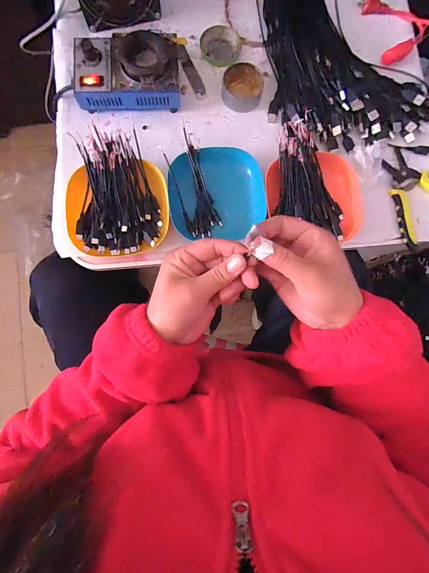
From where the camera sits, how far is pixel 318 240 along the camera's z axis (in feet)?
0.862

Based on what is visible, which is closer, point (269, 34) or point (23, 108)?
point (269, 34)

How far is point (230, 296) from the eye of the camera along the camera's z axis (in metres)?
0.279

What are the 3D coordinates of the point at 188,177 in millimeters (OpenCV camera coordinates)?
(-38, -157, 416)

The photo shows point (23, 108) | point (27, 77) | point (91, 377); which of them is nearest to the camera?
point (91, 377)

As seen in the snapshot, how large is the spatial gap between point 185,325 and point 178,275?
46 millimetres

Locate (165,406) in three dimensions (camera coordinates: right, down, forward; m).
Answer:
(-0.047, 0.113, 0.270)

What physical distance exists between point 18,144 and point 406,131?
1.204m

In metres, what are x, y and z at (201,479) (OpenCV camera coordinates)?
(-0.009, 0.136, 0.203)

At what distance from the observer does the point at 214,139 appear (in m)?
0.453

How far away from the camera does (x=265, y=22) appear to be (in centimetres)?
47.2

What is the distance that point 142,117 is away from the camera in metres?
0.447

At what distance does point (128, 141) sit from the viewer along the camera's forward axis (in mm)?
404

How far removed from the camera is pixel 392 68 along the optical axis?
1.553 ft

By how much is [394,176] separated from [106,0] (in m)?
0.513

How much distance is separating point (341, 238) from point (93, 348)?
356mm

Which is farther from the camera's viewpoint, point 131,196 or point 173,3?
point 173,3

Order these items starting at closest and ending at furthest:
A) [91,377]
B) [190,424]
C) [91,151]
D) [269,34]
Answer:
1. [190,424]
2. [91,377]
3. [91,151]
4. [269,34]

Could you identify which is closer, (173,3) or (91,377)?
(91,377)

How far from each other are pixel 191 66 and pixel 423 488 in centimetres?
59.4

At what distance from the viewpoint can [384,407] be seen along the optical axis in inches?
11.33

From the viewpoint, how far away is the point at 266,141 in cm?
45.8

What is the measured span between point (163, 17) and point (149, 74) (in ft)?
0.501
